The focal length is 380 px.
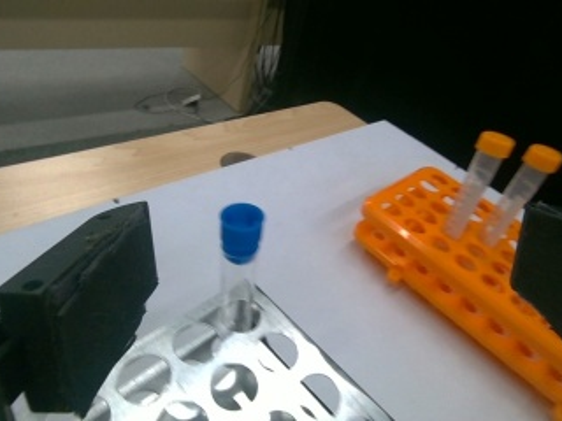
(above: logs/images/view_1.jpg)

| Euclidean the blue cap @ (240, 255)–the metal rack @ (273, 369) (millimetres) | 50 |
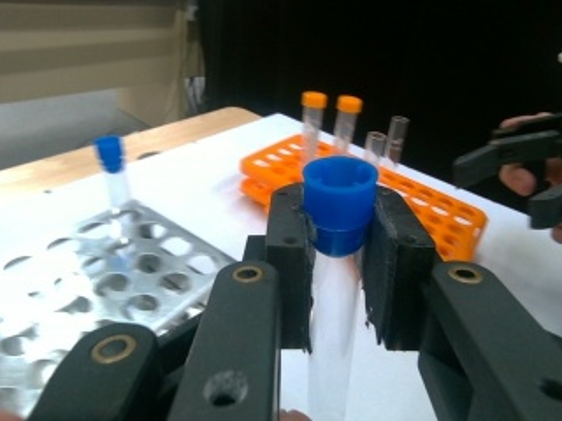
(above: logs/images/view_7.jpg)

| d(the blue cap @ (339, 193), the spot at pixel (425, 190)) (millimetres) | 355 |
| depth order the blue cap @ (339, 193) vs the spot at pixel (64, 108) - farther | spot at pixel (64, 108) |
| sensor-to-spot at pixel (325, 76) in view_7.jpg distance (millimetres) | 1301 |
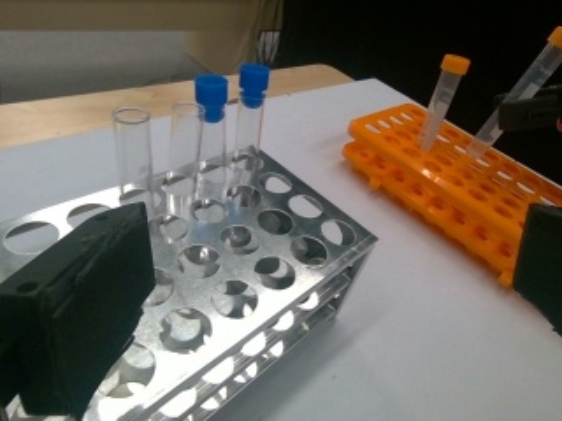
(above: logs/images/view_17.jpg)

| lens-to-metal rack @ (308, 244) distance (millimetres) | 193 |
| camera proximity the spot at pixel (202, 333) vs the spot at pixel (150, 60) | spot at pixel (202, 333) |
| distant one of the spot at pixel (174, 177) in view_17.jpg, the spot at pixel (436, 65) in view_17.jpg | spot at pixel (436, 65) in view_17.jpg |
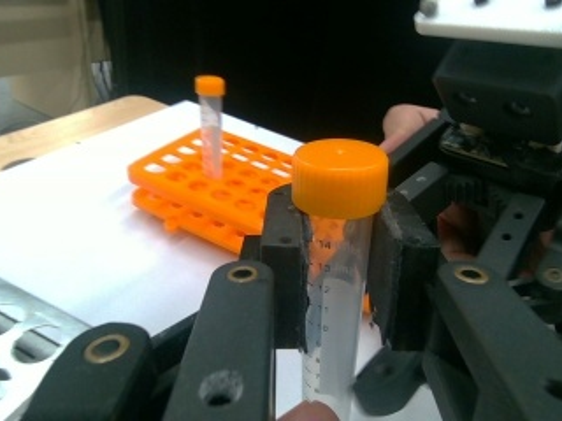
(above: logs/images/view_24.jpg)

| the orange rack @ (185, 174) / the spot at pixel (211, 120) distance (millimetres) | 55 |
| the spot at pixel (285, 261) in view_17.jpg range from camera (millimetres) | 174 |
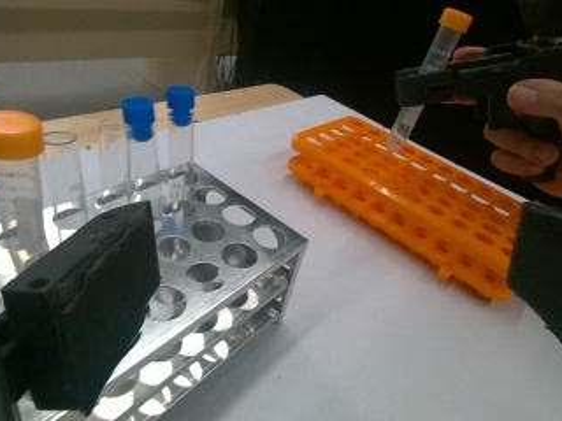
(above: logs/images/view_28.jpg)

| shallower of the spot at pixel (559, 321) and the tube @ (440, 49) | spot at pixel (559, 321) |
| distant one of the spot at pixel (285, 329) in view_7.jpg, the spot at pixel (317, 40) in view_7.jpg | spot at pixel (317, 40) in view_7.jpg |
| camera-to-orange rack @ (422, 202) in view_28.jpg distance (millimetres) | 333 |
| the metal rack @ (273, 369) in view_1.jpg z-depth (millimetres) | 154 |
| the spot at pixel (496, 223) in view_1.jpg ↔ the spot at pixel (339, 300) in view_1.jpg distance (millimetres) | 134 |
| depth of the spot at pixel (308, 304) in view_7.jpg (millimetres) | 84 |
